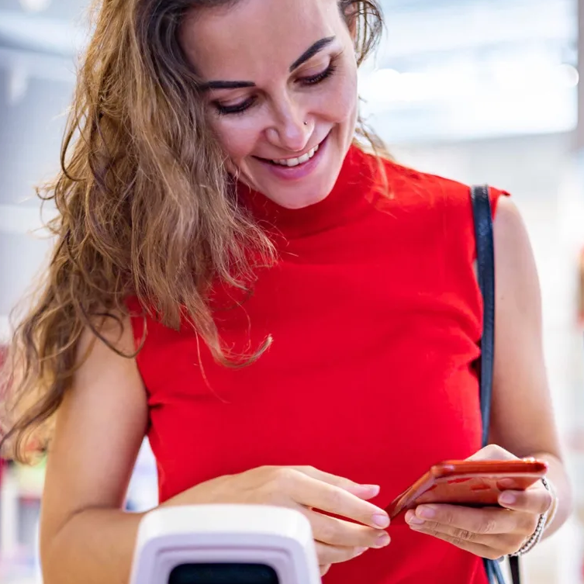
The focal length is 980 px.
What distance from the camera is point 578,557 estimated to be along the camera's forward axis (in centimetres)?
375

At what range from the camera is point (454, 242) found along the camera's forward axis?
47.8 inches

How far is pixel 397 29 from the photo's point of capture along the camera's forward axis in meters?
4.84

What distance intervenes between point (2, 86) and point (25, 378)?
78cm

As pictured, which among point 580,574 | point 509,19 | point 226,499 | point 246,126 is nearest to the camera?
point 226,499

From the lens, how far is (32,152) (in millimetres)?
2993

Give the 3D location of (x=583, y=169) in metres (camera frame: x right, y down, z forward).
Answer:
(1.18, -0.50, 3.93)

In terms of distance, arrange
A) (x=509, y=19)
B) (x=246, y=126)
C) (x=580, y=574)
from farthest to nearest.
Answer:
1. (x=509, y=19)
2. (x=580, y=574)
3. (x=246, y=126)

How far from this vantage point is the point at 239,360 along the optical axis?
1.15m

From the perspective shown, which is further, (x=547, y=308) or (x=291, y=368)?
(x=547, y=308)

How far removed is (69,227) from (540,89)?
4.16 m

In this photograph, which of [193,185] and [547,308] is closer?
[193,185]

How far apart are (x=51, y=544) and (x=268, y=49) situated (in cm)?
60

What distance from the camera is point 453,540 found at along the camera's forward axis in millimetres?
888

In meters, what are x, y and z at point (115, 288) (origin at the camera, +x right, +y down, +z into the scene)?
(-0.21, 0.00, 1.17)

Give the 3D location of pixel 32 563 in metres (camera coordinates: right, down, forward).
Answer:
(-0.86, 0.90, 3.28)

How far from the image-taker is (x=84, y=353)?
3.80ft

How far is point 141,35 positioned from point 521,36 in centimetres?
402

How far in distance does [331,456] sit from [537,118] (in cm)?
425

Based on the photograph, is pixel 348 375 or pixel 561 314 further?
pixel 561 314

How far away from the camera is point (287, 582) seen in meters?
0.58

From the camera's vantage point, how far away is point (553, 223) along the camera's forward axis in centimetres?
505

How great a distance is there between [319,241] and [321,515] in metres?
0.46
